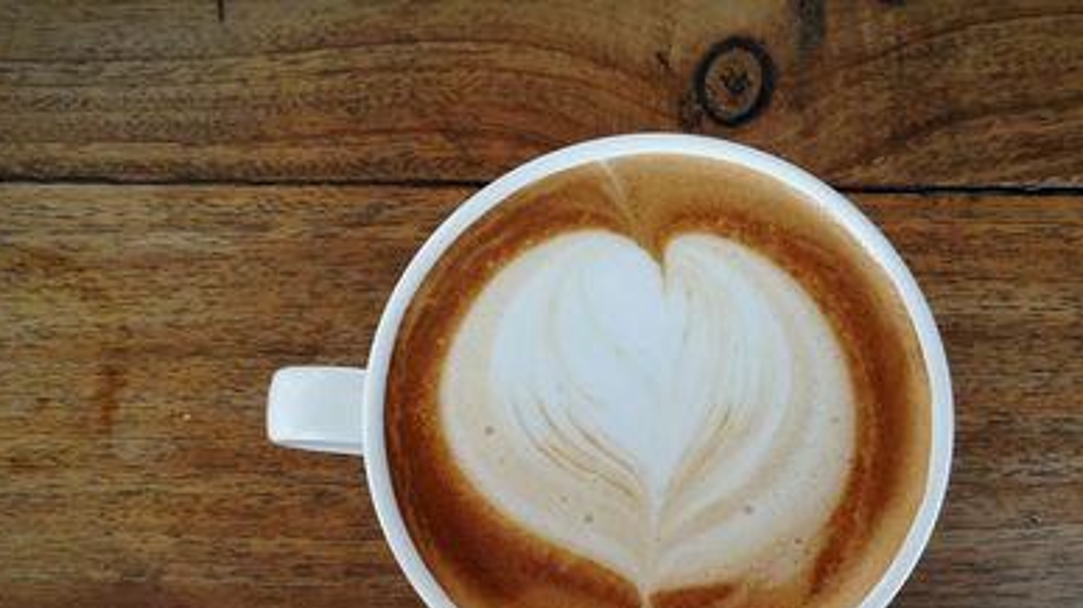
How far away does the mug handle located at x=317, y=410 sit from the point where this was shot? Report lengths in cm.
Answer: 32.2 cm
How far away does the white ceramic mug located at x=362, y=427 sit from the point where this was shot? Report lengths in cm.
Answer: 32.0 cm
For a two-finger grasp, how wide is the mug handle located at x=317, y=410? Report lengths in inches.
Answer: 0.6 in
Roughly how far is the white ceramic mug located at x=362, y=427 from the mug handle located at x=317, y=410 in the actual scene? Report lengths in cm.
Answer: 0.9 cm
